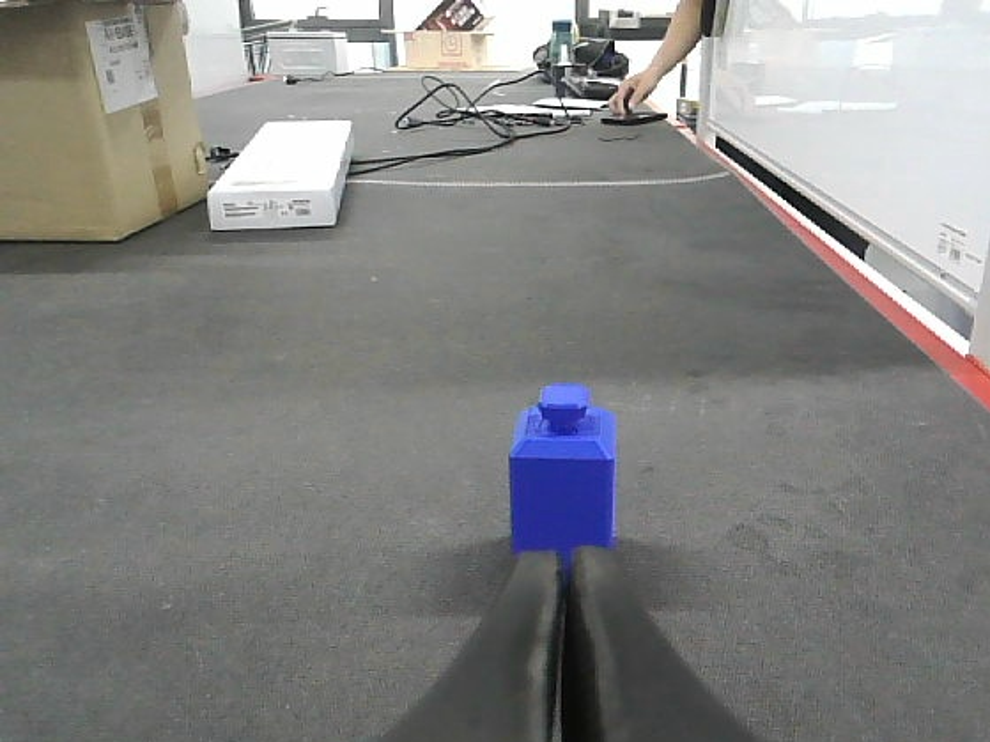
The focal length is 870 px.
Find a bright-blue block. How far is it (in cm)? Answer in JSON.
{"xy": [564, 447], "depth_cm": 38.1}
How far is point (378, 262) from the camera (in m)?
0.92
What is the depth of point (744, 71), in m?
1.44
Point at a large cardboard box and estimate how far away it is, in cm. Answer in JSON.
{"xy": [100, 137], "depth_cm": 93.8}
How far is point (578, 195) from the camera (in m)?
1.23
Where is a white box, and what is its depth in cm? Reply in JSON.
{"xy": [286, 181], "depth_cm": 107.4}
